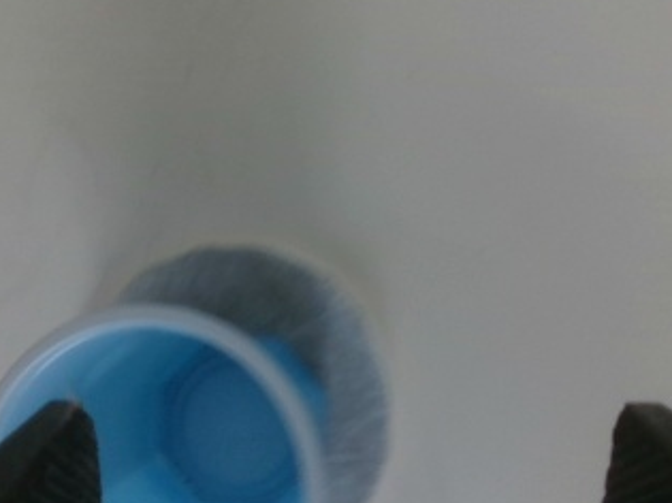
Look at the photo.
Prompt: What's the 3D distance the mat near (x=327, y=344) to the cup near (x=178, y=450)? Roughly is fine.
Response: Taking depth into account, the mat near (x=327, y=344) and the cup near (x=178, y=450) are 5 centimeters apart.

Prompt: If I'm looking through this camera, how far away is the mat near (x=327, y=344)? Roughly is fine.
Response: The depth at the mat near (x=327, y=344) is 26 centimeters.

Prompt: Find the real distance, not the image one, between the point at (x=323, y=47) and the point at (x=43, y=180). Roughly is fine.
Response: The actual distance between the point at (x=323, y=47) and the point at (x=43, y=180) is close to 9 centimeters.

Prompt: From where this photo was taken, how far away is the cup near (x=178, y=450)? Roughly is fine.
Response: The distance between the lens and the cup near (x=178, y=450) is 26 centimeters.

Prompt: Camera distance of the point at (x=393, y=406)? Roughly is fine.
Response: The photo places the point at (x=393, y=406) at a depth of 26 centimeters.

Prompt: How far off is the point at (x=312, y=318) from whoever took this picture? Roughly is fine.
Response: The point at (x=312, y=318) is at a depth of 26 centimeters.

